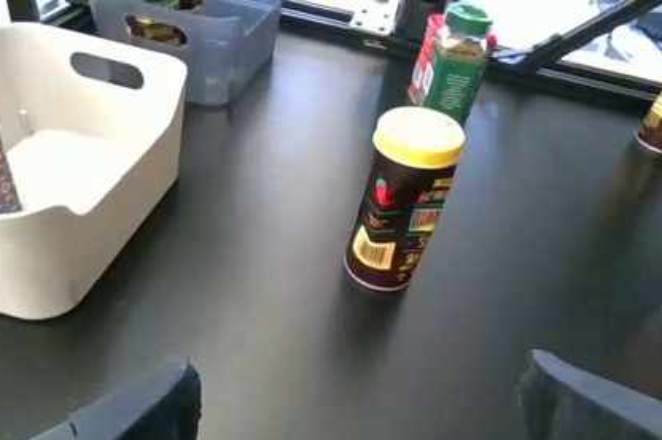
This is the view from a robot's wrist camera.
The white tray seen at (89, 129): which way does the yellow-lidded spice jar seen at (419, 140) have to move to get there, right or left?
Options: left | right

left

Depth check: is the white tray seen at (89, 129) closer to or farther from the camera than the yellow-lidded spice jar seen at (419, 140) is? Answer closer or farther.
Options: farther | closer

farther

